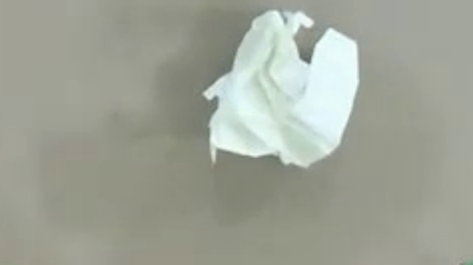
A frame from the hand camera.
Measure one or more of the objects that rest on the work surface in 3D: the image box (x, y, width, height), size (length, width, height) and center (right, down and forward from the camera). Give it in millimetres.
1. crumpled white paper: [204, 10, 155, 157], [55, 50, 42], [16, -17, 267] mm

